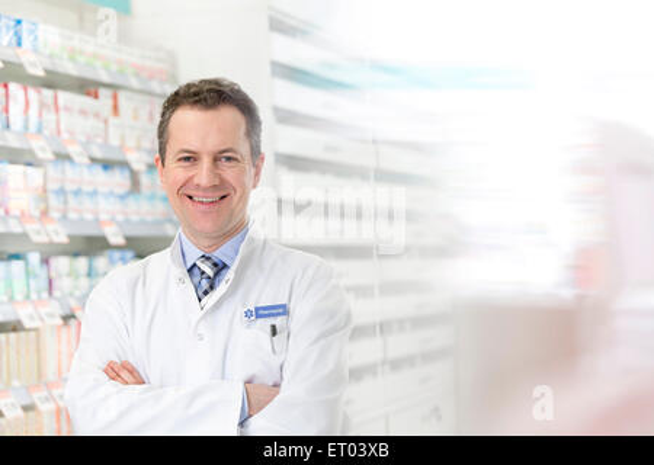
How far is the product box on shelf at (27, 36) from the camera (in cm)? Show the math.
Edge pixels: (27, 20), (27, 49)
Actual size ≈ 11.8 cm
Apparent size = 49 - 20 = 29 px
Focal length ≈ 910 px
Depth = focal length * actual size / apparent size = 910 * 11.8 / 29 = 370.3 cm
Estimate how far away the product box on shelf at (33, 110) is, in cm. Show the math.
Edge pixels: (33, 87), (34, 133)
Actual size ≈ 18.7 cm
Apparent size = sqrt((34 - 33)^2 + (133 - 87)^2) = 46 px
Depth = focal length * actual size / apparent size = 910 * 18.7 / 46 = 369.9 cm
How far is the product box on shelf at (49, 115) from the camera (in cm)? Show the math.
Edge pixels: (47, 88), (51, 135)
Actual size ≈ 19.3 cm
Apparent size = sqrt((51 - 47)^2 + (135 - 88)^2) = 47 px
Depth = focal length * actual size / apparent size = 910 * 19.3 / 47 = 373.7 cm
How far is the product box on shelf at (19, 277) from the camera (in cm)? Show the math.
Edge pixels: (18, 259), (20, 301)
Actual size ≈ 16.6 cm
Apparent size = sqrt((20 - 18)^2 + (301 - 259)^2) = 42 px
Depth = focal length * actual size / apparent size = 910 * 16.6 / 42 = 359.7 cm
